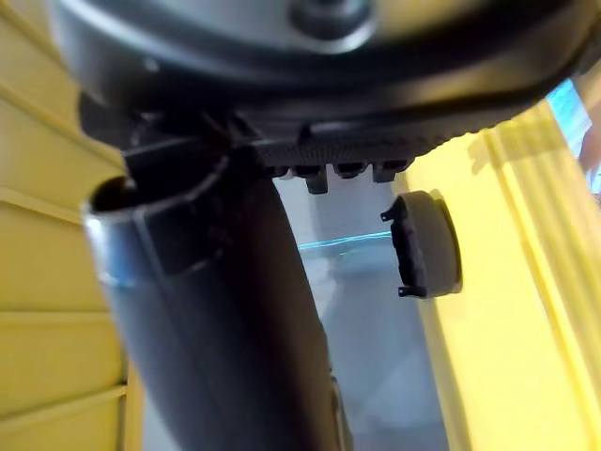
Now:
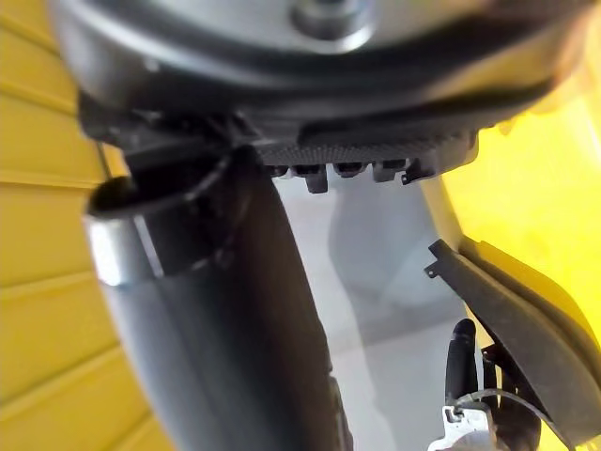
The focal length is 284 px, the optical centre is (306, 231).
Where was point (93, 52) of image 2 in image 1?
on the gripper
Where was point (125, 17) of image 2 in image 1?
on the gripper
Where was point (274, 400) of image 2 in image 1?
on the gripper
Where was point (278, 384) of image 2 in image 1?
on the gripper
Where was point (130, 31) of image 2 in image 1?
on the gripper
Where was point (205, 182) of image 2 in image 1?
on the gripper
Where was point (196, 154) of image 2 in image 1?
on the gripper
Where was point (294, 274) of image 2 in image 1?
on the gripper
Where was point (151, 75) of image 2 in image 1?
on the gripper
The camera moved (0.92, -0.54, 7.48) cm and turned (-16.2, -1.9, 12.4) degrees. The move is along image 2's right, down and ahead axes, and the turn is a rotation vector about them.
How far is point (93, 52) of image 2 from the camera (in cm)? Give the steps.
In image 1: it moves with the camera, so can't triangulate
Estimated depth ≈ 4.7 cm
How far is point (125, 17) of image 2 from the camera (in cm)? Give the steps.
In image 1: it moves with the camera, so can't triangulate
Estimated depth ≈ 5.0 cm
